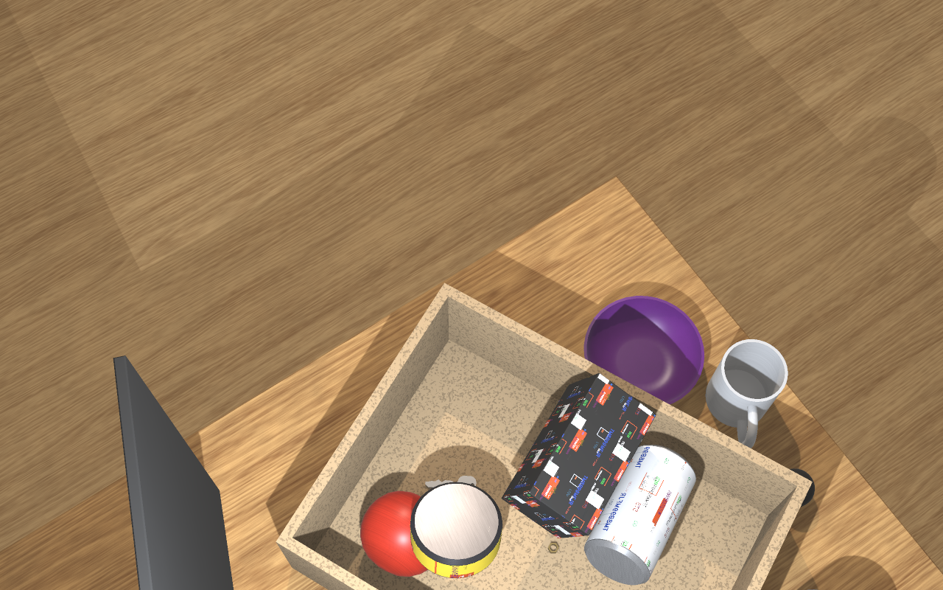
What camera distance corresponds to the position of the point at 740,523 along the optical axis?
48.96 inches

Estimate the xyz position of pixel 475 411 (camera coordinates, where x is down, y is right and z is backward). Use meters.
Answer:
(0.123, 0.004, -1.288)

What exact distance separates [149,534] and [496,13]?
1.995 metres

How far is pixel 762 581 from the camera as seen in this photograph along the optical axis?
110.4 cm

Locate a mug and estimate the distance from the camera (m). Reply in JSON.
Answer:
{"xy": [749, 379], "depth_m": 1.305}

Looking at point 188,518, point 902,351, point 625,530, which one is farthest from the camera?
point 902,351

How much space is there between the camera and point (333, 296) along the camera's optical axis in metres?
2.324

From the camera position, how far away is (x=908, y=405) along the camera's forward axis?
2.250 meters

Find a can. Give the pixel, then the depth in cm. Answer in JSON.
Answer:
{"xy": [640, 515], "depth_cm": 112.3}

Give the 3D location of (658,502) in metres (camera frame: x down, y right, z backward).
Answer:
(0.192, 0.174, -1.134)

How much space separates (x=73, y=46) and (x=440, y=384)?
1.600m

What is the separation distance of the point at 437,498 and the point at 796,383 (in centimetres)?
129.4

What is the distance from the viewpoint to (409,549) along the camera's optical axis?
45.38 inches

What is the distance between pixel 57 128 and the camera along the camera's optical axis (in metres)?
2.465

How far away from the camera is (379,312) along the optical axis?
91.02 inches

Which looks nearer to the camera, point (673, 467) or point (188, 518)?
point (188, 518)

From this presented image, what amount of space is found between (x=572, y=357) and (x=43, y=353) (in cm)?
140.5

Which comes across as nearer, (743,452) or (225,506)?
(743,452)

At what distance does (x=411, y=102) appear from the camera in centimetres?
249.9
